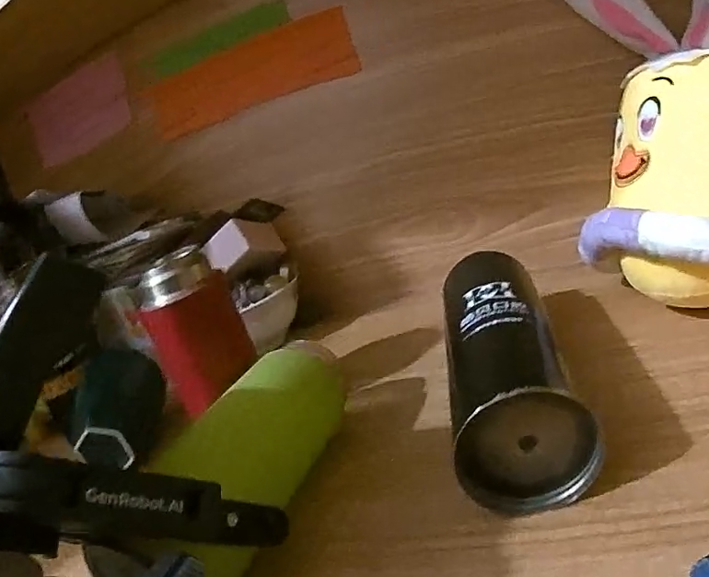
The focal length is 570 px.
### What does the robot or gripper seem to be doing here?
Handling bottle-like containers on a table

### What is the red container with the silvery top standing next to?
It is next to a lime green cylinder and a white bowl.

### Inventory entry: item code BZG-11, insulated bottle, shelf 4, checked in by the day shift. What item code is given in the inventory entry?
BZG-11

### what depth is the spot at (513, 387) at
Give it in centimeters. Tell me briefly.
Roughly 21.5cm.

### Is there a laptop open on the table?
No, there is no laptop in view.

